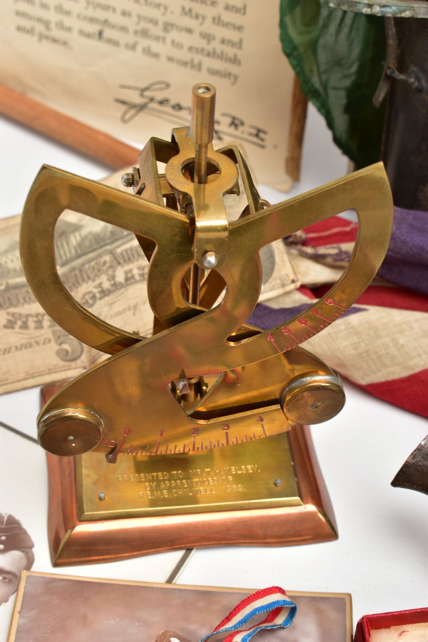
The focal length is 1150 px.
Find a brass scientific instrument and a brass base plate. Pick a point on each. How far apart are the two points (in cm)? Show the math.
Brass scientific instrument: at (194, 360), depth ≈ 42.6 cm
Brass base plate: at (181, 513), depth ≈ 46.9 cm
Offset across the image ≈ 6.4 cm
Depth offset = 46.9 - 42.6 = 4.3 cm
Total distance = sqrt(offset across the image^2 + depth offset^2) = sqrt(6.4^2 + 4.3^2) = 7.7 cm
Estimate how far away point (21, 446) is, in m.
0.501
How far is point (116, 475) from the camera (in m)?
0.474
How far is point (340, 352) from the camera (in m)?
0.530
